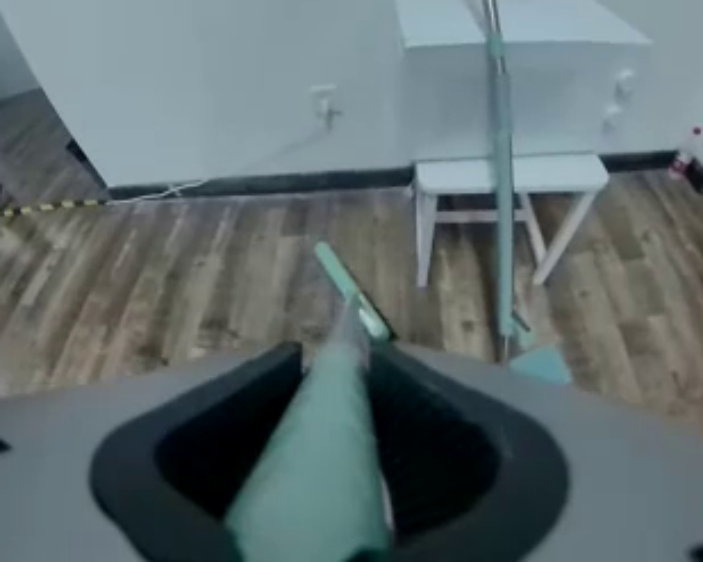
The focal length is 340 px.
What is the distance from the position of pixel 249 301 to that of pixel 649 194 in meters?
1.44

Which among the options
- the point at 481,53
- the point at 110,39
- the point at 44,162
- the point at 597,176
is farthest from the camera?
the point at 44,162

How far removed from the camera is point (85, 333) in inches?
40.36

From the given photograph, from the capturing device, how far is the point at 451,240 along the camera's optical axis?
1.06 meters

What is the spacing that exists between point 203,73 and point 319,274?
27.47 inches

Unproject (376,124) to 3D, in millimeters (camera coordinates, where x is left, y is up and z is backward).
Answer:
(-80, 471, -966)

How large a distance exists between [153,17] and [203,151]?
49.1cm

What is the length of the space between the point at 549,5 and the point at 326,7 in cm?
51.8

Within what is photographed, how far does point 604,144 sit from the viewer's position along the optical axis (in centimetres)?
57.3

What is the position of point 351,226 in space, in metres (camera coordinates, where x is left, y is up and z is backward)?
(0.000, 0.177, -1.132)

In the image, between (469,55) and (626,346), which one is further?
(626,346)

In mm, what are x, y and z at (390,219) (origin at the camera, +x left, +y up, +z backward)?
(-129, 199, -1128)

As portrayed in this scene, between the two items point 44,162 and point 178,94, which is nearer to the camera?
point 178,94

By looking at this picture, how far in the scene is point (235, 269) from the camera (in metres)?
1.10

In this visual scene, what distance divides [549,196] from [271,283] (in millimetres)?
969

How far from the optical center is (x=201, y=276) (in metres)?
1.10

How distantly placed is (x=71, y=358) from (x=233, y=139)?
916 millimetres

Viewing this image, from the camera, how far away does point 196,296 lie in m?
1.06

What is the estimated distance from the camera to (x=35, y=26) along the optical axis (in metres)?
0.63

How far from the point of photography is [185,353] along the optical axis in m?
0.97

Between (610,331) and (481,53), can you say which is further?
(610,331)

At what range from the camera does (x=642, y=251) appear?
36.67 inches

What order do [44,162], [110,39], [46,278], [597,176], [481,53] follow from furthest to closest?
[44,162] → [46,278] → [110,39] → [597,176] → [481,53]
